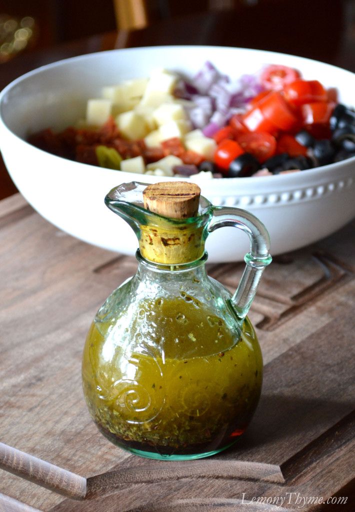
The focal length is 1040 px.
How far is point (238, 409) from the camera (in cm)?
47.4
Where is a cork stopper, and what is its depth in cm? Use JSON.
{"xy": [172, 232], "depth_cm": 45.2}
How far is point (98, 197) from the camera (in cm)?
58.4
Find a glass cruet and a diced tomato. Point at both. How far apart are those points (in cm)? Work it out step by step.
Glass cruet: pixel (174, 337), depth ≈ 46.4 cm
Diced tomato: pixel (305, 92), depth ≈ 70.4 cm
Gap in the image plane ≈ 17.2 cm
Depth gap = 70.4 − 46.4 = 24.0 cm
Straight-line distance = √(gap in the image plane² + depth gap²) = √(17.2² + 24.0²) = 29.5 cm
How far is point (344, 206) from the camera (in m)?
0.609
